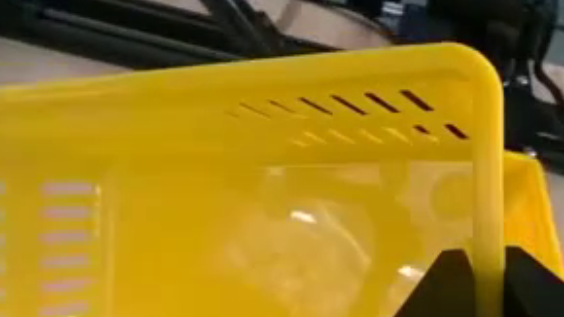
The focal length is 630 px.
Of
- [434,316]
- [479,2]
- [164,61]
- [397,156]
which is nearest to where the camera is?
[434,316]

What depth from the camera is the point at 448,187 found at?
6.13 inches

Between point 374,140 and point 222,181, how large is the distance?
5.5 centimetres

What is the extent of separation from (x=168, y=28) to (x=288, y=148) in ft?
1.275

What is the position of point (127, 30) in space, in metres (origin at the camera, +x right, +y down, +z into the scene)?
(-0.115, -0.099, 0.523)

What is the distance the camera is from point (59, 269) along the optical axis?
0.193 m

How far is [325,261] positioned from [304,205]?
0.017m

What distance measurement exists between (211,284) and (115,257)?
1.30 inches

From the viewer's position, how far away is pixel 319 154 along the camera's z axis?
166 mm

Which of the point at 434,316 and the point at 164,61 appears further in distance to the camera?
the point at 164,61

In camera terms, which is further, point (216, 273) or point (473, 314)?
point (216, 273)

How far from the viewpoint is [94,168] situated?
19.9cm

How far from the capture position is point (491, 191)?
0.094m

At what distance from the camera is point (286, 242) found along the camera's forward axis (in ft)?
0.584

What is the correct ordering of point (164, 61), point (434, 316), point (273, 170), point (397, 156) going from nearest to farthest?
1. point (434, 316)
2. point (397, 156)
3. point (273, 170)
4. point (164, 61)

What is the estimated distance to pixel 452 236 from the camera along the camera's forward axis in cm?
15.5

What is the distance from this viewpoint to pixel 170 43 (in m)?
0.517

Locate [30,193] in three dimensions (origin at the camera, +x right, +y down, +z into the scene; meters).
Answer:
(-0.066, 0.010, 0.189)

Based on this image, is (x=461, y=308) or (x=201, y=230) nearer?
(x=461, y=308)

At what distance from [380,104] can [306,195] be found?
0.057 m

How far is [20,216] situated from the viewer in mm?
187

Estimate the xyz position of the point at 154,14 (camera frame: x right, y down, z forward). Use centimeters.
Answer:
(-9.8, -11.5, 53.7)

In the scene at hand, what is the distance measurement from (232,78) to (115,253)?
98mm
